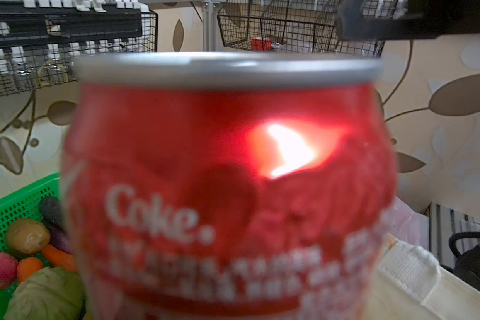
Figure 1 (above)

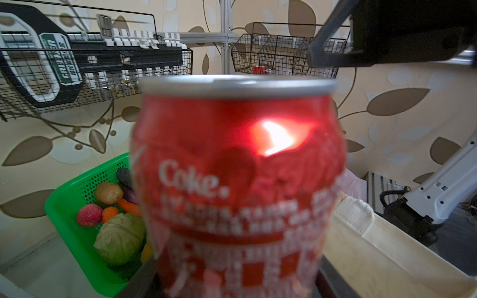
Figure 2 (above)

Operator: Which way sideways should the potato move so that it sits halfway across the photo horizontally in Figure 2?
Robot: right
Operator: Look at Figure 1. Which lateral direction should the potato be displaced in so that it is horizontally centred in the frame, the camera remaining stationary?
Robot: right
